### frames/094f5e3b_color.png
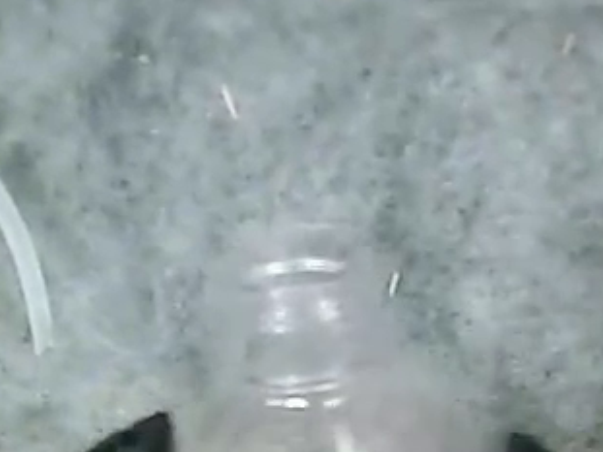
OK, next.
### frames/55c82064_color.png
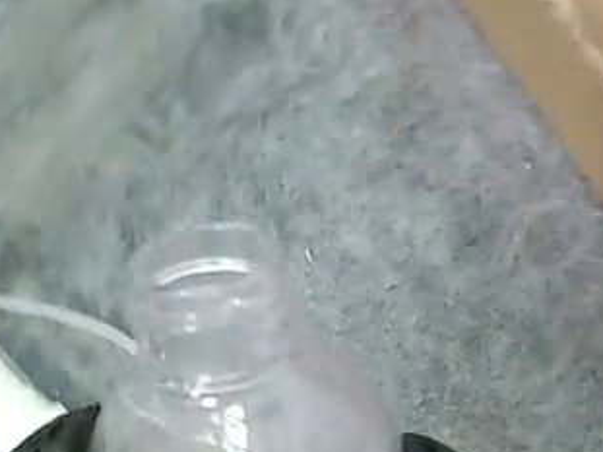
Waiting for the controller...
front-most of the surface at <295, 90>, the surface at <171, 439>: The surface at <171, 439>
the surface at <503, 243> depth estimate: 24.3 centimetres
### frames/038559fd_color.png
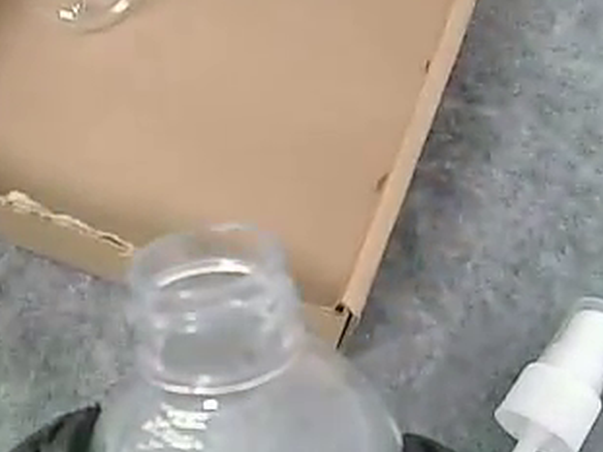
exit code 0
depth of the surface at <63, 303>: 26.5 centimetres
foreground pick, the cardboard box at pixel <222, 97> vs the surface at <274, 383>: The surface at <274, 383>
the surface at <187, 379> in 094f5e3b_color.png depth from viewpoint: 13.0 centimetres
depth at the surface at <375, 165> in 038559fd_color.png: 27.7 centimetres
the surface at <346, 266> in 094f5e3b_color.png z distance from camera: 12.8 centimetres
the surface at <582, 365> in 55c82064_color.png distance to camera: 24.5 centimetres
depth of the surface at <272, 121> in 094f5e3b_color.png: 12.1 centimetres
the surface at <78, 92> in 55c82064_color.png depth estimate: 23.3 centimetres
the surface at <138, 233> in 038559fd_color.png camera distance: 27.2 centimetres
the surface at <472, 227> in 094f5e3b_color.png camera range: 12.5 centimetres
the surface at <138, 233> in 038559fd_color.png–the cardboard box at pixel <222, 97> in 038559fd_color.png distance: 5.3 centimetres
